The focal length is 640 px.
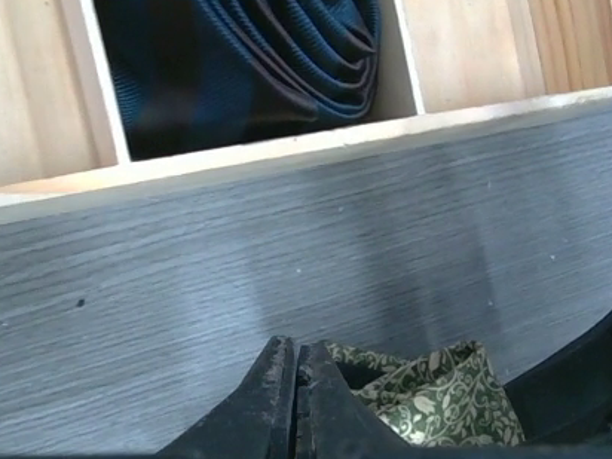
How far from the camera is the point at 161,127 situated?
215 millimetres

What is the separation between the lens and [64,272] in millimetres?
230

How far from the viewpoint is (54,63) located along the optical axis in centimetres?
23.2

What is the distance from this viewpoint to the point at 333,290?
270 millimetres

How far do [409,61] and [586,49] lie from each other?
4.27 inches

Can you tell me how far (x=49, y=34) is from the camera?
23.2cm

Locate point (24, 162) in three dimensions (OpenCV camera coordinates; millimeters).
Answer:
(-98, -23, 225)

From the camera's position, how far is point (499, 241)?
0.306 m

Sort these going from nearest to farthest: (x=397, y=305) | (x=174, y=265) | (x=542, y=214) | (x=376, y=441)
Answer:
(x=376, y=441) < (x=174, y=265) < (x=397, y=305) < (x=542, y=214)

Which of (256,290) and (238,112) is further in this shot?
(256,290)

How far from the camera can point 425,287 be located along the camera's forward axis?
11.33 inches

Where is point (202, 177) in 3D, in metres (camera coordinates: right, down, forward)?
(-0.036, -0.018, 0.223)

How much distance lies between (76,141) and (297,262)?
0.096m

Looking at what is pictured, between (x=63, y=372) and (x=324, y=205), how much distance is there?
122 mm

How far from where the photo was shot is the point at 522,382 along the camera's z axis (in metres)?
0.246

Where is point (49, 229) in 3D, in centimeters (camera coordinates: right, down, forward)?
(-9.2, 0.0, 22.9)

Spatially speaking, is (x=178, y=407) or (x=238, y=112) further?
(x=178, y=407)

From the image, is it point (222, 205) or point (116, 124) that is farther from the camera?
point (222, 205)

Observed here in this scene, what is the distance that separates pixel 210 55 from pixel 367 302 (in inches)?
5.08

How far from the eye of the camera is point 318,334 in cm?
26.6

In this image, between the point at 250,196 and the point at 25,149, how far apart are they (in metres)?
0.084

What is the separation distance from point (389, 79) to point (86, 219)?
0.403 feet

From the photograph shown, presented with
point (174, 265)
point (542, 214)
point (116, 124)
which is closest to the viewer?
point (116, 124)
